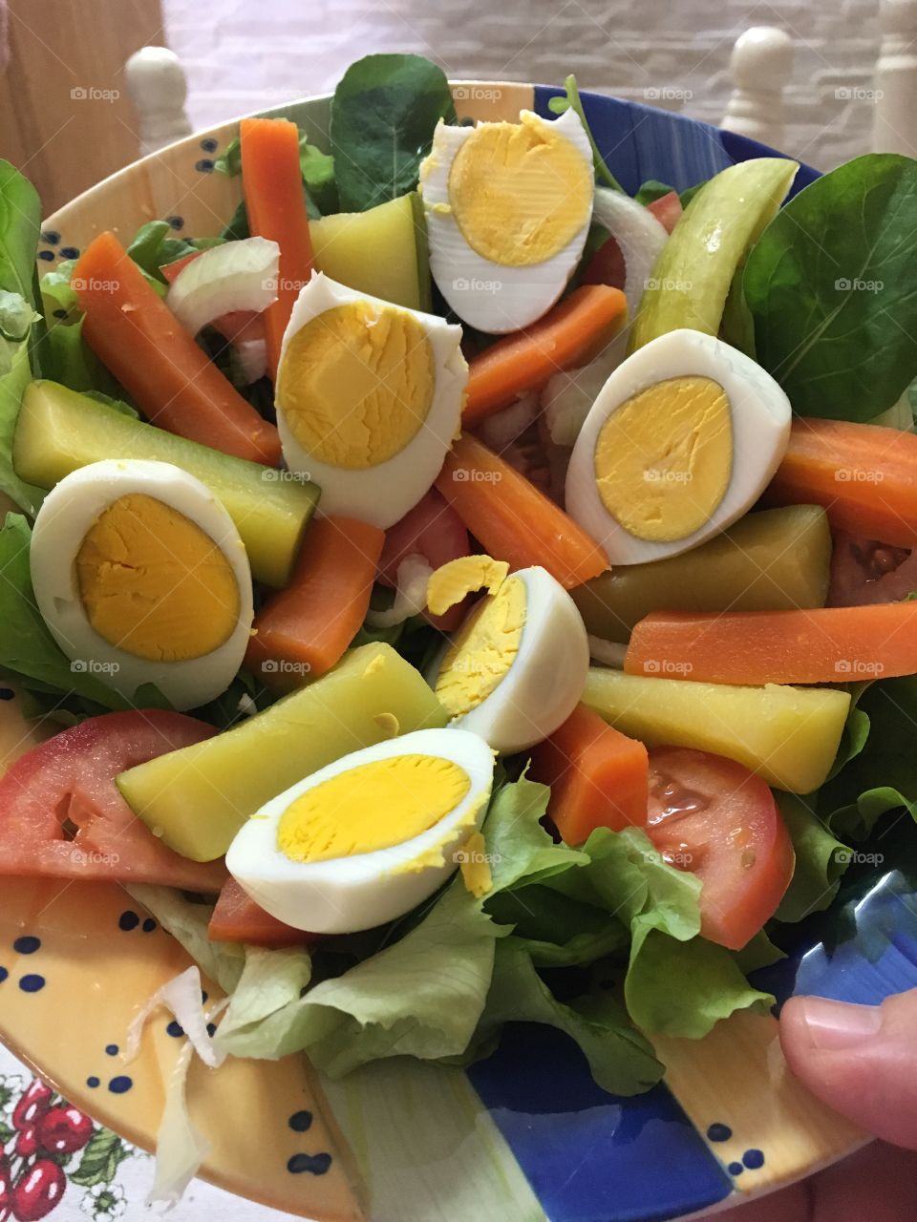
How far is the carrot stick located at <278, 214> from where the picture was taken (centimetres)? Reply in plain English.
I'd say 35.9 centimetres.
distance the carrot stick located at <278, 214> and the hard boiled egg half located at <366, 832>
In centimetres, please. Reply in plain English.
It's about 15.1 centimetres.
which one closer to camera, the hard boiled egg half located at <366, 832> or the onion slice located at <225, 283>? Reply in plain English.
The nearer one is the hard boiled egg half.
